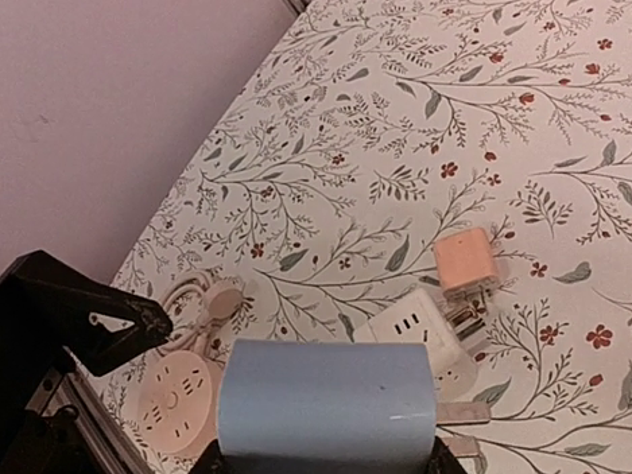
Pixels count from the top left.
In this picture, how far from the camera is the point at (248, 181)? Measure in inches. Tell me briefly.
It's roughly 21.4 inches from the lens.
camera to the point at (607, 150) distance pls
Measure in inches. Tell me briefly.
The point at (607, 150) sits about 12.4 inches away.
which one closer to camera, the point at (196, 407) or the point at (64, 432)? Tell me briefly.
the point at (196, 407)
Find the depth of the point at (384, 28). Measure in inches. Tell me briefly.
That's 22.2 inches.
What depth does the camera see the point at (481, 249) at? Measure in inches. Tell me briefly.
About 12.2 inches from the camera.
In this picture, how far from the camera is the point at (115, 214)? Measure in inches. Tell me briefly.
It's about 24.8 inches away.
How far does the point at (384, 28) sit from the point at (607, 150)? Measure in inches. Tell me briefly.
Roughly 14.0 inches.
